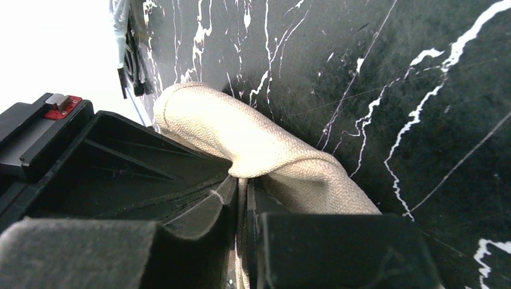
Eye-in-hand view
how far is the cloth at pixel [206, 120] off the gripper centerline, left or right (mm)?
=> 18 to the left
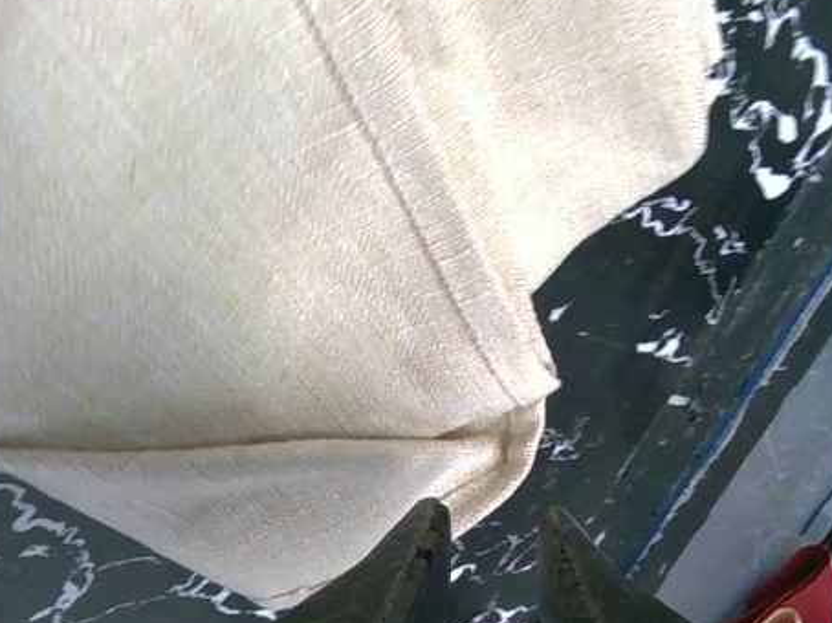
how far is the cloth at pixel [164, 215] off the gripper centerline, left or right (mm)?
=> 48 to the left
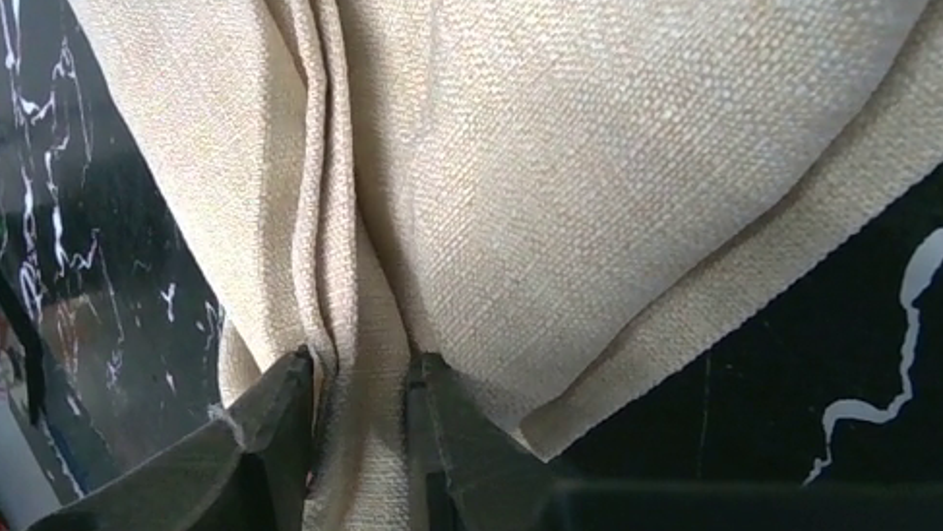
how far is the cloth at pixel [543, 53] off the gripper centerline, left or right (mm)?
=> 27 to the right
